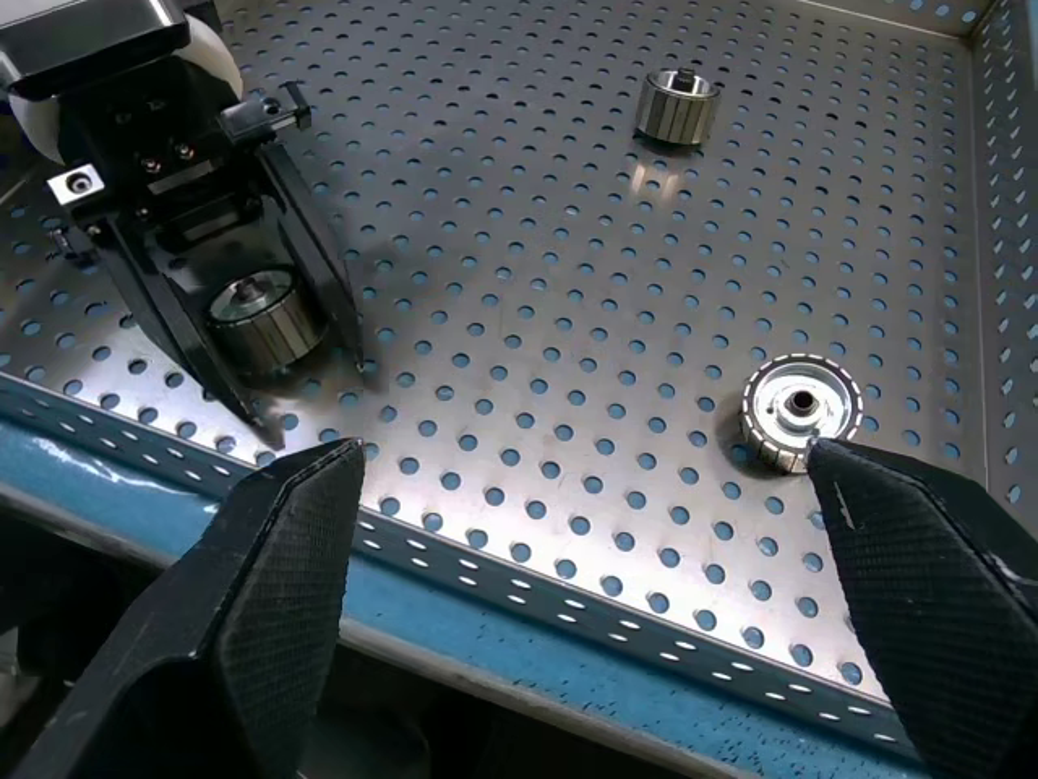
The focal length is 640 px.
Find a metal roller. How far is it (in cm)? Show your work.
Location: (265, 325)
Edges: (237, 280), (290, 364)
Apparent size = sqrt((290 - 237)^2 + (364 - 280)^2) = 99 px
Physical size: about 3.5 cm
Distance from the camera = focal length * physical size / apparent size = 640 * 3.5 / 99 = 22.6 cm
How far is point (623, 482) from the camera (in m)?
0.219
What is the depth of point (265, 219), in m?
0.265
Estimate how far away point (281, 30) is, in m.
0.333
